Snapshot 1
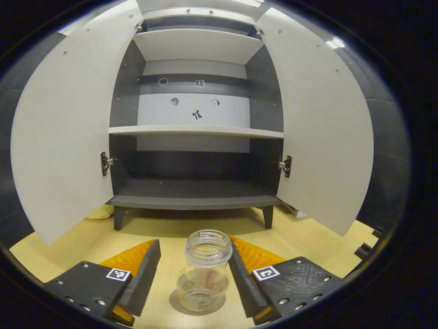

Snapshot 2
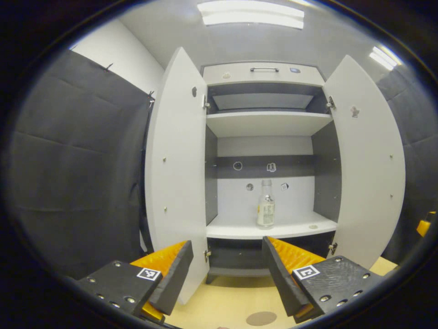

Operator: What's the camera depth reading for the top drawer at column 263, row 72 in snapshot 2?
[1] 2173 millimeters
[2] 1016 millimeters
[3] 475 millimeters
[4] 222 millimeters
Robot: [3] 475 millimeters
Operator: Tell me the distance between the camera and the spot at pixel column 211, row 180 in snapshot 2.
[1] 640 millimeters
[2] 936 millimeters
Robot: [1] 640 millimeters
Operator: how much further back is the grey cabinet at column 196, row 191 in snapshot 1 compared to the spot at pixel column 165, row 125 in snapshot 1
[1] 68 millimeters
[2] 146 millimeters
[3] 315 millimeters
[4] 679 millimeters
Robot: [2] 146 millimeters
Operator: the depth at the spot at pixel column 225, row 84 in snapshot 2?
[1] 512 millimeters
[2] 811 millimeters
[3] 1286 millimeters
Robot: [1] 512 millimeters
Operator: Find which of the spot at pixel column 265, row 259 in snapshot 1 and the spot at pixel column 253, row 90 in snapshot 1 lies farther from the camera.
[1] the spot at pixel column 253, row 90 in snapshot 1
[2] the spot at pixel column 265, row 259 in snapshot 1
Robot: [1] the spot at pixel column 253, row 90 in snapshot 1
